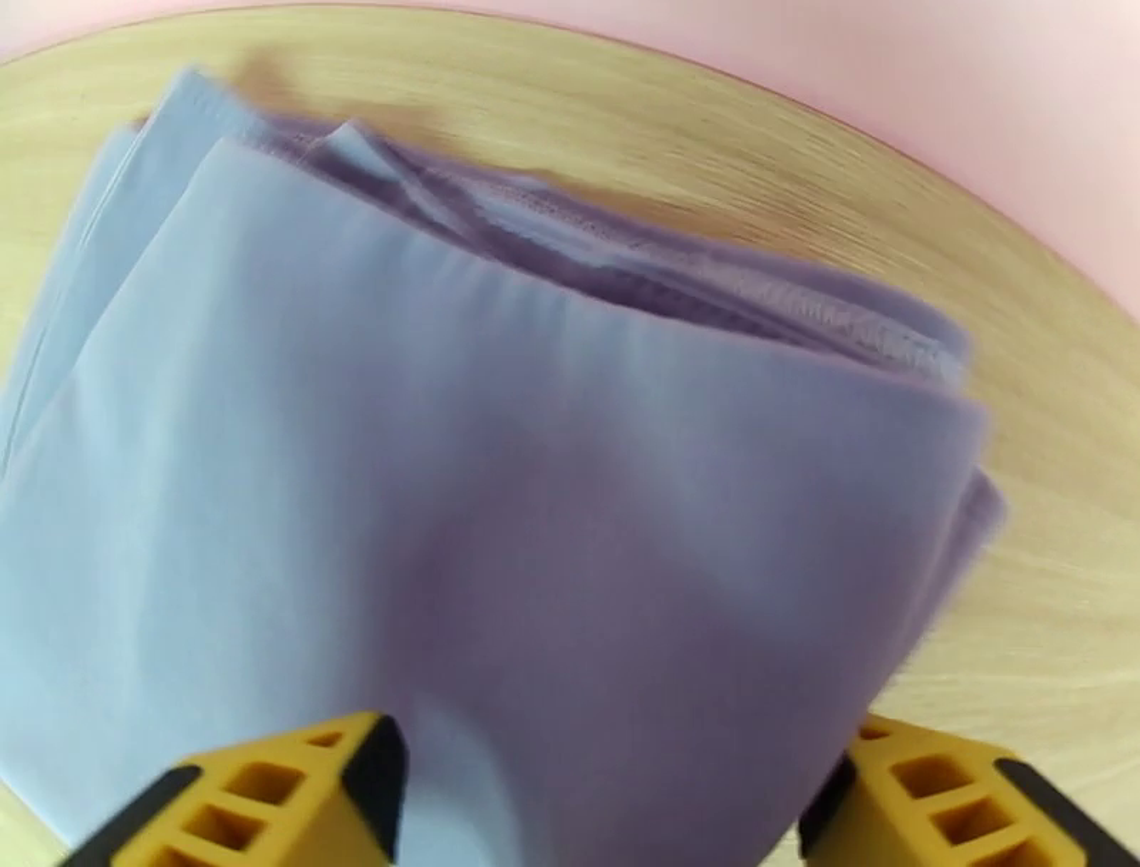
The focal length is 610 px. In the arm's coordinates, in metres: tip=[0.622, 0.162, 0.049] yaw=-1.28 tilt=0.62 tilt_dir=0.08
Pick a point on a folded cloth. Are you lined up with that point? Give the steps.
Folded cloth: pixel (499, 514)
Going straight down, the gripper lands at: (594, 728)
Gap right in the picture ≈ -0.016 m
Gap up in the picture ≈ 0.039 m
Picture right, in the arm's axes = (cos(yaw), sin(yaw)) = (cos(-1.28), sin(-1.28)) = (0.287, -0.958)
Picture up, in the arm's axes = (-sin(yaw), cos(yaw)) = (0.958, 0.287)
Move = gap right × picture right + gap up × picture up = -0.016 × (0.287, -0.958) + 0.039 × (0.958, 0.287) = (0.033, 0.027) m
New position = tip + move = (0.622, 0.162) + (0.033, 0.027) = (0.655, 0.189) m
Length of the move = √(0.033² + 0.027²) = 0.043 m
Lined up (within 0.02 m)? 0.043 ≥ 0.02, so no
